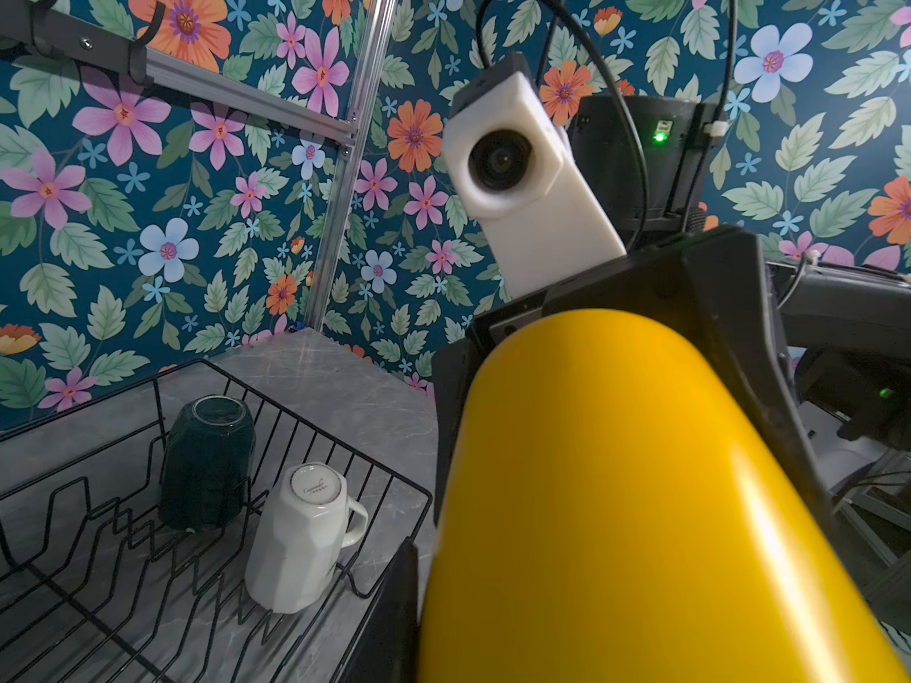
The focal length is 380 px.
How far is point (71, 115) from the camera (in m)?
0.39
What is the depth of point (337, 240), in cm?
85.6
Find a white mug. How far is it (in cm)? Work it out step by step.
Pixel: (303, 534)
Edge pixels: (262, 512), (334, 564)
Apparent size = sqrt((334 - 262)^2 + (564 - 512)^2) = 89 px
Actual size: about 8.0 cm
Depth = focal length * actual size / apparent size = 380 * 8.0 / 89 = 34.2 cm
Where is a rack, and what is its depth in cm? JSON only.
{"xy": [60, 589], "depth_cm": 32.8}
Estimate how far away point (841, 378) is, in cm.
34.2
